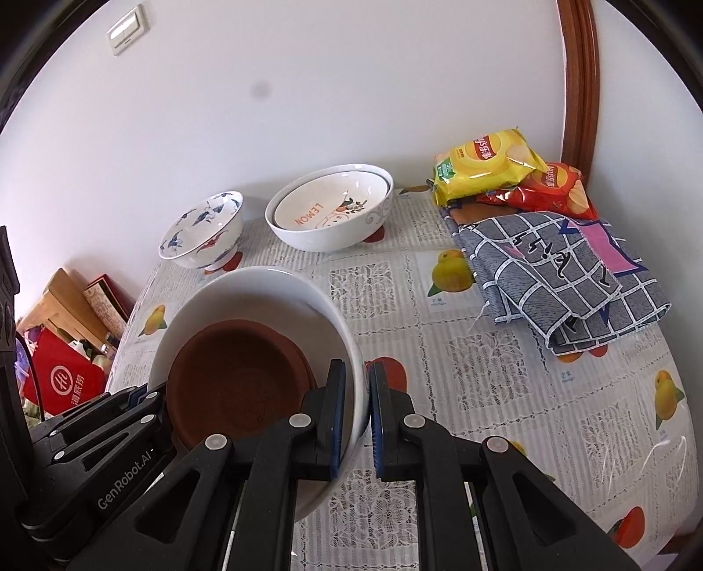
How much extra depth does the spot at column 486, row 199 have over the spot at column 149, row 387? 26.1 centimeters
What's the 3D distance the spot at column 486, row 199 to the spot at column 535, row 201? 8.2 centimeters
Report the point-to-point distance between the spot at column 186, row 229 and the spot at column 411, row 253. 42.6 centimeters
Can you tell how far the spot at column 411, row 253 is from the camera? 34.8 centimeters
For this photo, is the spot at column 186, row 229 or the spot at column 563, row 304 closer to the camera? the spot at column 563, row 304
How far is it from the spot at column 563, row 304 over to the spot at column 431, row 110? 39.1 centimeters
What's the range from the camera to the spot at column 535, row 201? 32.5 centimeters
